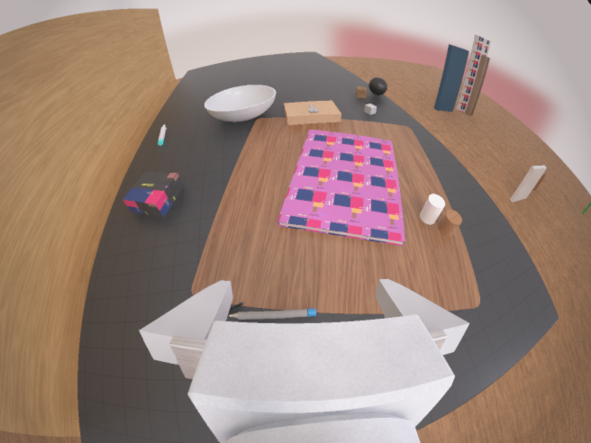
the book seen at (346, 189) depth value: 0.33 metres
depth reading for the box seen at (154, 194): 0.31 metres
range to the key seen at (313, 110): 0.47 metres
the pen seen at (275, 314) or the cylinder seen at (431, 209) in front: the pen
